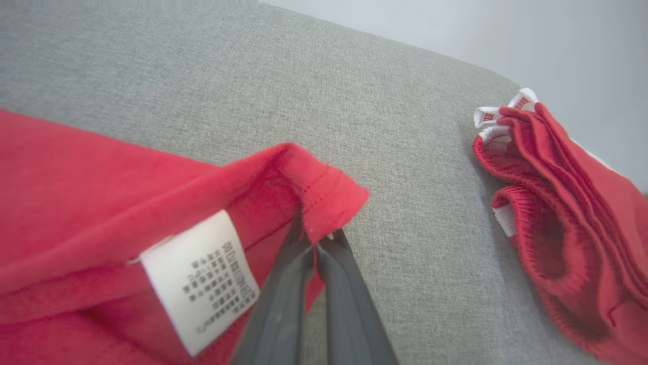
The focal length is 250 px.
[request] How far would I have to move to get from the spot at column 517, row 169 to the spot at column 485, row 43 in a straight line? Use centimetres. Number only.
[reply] 37.0
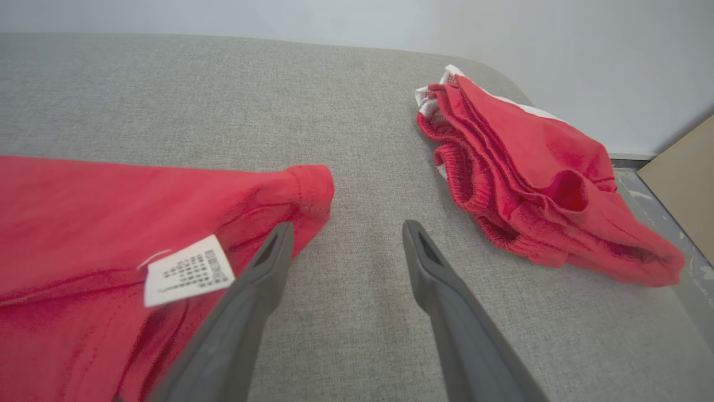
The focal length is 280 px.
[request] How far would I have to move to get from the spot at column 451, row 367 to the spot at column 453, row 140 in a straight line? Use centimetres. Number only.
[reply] 14.7
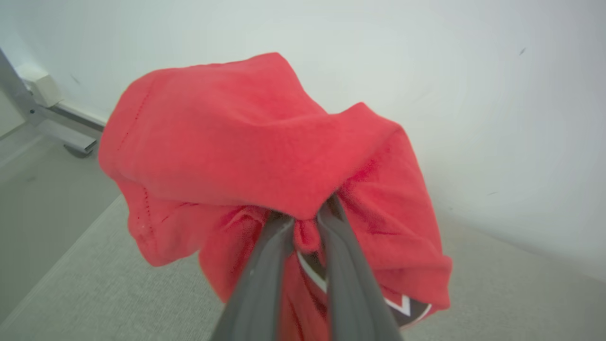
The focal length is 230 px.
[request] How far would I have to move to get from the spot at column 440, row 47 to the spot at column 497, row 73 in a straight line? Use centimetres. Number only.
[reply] 10.2
